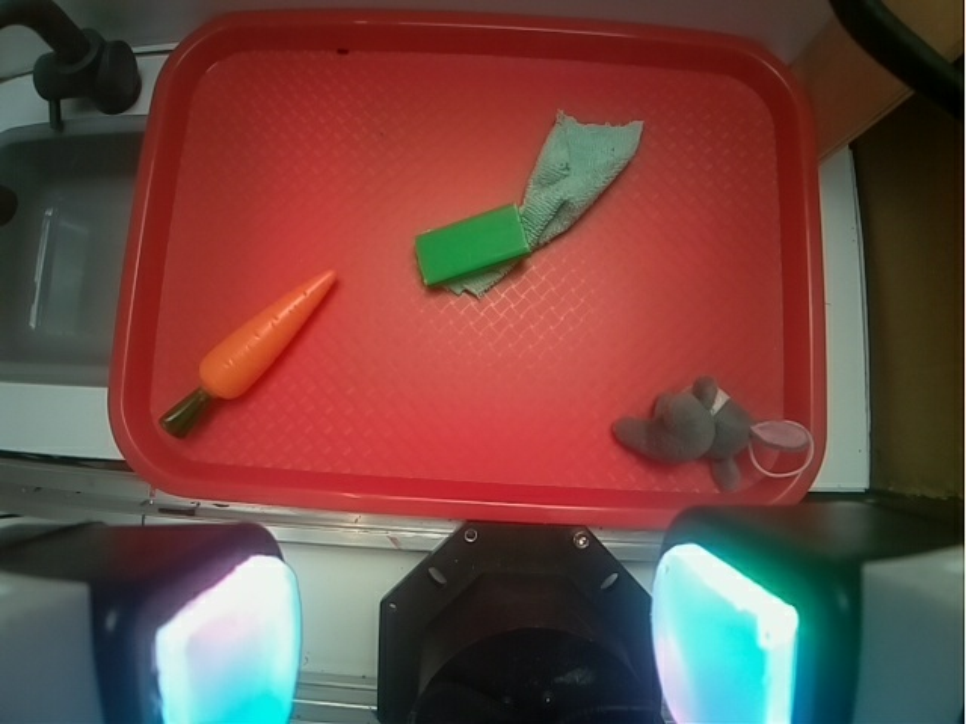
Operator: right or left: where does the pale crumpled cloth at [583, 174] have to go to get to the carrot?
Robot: Left
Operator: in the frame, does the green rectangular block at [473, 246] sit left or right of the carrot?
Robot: Right
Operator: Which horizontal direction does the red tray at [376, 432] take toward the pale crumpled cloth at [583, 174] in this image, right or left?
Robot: Right
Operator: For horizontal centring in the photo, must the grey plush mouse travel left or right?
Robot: Left
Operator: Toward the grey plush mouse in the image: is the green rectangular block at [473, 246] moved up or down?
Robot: Down
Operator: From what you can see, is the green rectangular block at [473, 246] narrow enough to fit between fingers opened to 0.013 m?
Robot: No
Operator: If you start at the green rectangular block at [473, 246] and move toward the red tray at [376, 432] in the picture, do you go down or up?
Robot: Down
